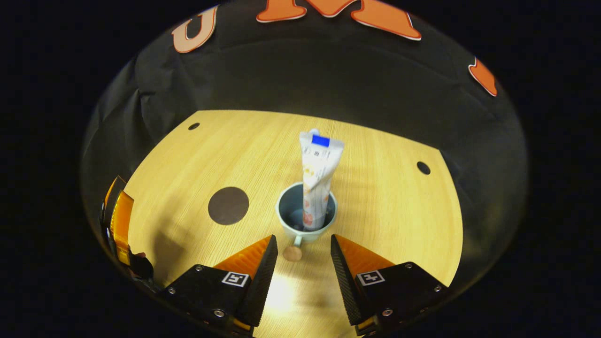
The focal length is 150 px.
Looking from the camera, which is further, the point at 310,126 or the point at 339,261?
the point at 310,126

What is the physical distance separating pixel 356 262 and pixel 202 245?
27.2 centimetres

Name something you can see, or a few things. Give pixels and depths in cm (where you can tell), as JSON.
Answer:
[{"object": "white toothpaste tube", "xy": [319, 173]}, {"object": "dark round coaster", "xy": [227, 205], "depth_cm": 26.8}, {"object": "pale blue cup", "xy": [283, 209], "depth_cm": 20.3}, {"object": "wooden table", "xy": [384, 197], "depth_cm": 27.7}]

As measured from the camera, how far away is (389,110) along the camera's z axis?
35.0cm

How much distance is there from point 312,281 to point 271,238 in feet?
0.443

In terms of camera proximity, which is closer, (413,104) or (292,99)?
(413,104)

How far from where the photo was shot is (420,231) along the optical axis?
0.219 meters

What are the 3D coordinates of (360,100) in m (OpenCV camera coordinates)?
(0.167, -0.237, 0.359)

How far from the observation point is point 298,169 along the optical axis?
0.325 m

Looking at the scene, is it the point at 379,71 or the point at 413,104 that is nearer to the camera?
the point at 379,71

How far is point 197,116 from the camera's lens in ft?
1.717

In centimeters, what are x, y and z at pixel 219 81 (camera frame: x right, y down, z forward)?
(-29.1, -37.0, 38.0)

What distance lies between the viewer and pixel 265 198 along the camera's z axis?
28.0 centimetres

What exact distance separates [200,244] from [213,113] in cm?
56.8

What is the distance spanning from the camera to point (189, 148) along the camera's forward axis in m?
0.380

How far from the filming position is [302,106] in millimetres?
439

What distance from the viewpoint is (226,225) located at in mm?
241

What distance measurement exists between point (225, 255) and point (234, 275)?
191 mm
